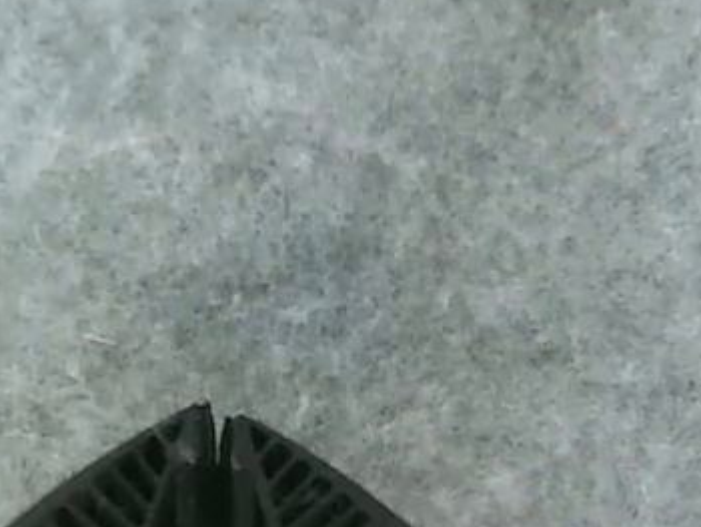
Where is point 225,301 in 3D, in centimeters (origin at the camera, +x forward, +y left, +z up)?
(13.6, 1.9, -0.6)

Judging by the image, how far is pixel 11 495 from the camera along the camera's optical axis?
0.425ft

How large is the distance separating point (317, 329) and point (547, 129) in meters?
0.05

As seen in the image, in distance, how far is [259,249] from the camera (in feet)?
0.45

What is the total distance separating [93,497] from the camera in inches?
4.04

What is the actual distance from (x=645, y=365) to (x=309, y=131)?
6.7 cm

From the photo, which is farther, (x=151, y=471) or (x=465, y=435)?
(x=465, y=435)

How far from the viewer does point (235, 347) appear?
0.14m

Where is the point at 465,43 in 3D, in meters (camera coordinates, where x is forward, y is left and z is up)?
(0.143, -0.017, 0.034)

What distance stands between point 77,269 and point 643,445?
0.311 feet

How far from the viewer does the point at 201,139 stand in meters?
0.13

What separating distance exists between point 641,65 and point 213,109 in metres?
0.07

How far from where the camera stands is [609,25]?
14.8 centimetres

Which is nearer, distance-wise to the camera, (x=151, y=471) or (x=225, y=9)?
(x=151, y=471)

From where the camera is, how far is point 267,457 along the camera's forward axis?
0.381 ft

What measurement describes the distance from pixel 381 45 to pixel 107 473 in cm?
7.5

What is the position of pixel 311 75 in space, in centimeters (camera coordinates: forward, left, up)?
(13.8, 0.6, 2.8)

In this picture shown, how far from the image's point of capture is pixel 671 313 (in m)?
0.15

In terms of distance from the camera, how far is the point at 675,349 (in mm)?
154

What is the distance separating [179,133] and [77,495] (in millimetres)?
56

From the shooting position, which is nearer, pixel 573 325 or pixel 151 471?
pixel 151 471
